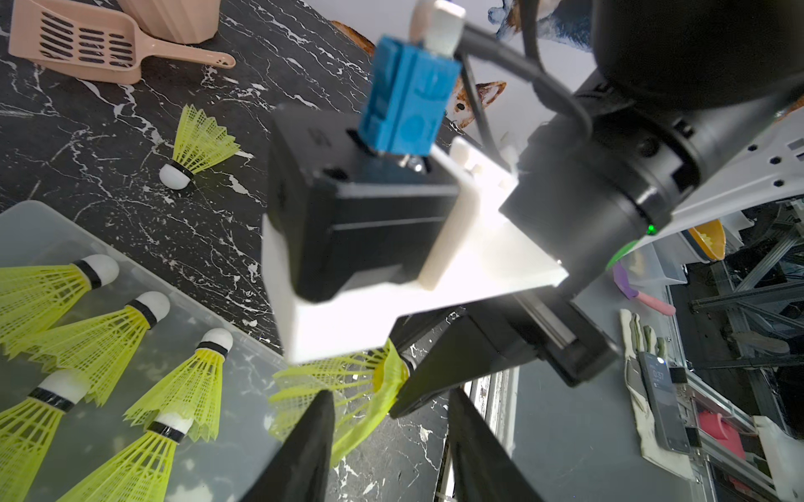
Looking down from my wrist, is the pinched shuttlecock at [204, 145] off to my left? Yes
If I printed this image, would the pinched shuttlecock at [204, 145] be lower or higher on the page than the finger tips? Higher
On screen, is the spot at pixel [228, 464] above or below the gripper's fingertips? Below
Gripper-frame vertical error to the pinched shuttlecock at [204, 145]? Up by 1.7 in
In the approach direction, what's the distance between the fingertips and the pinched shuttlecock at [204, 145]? 9.6 in
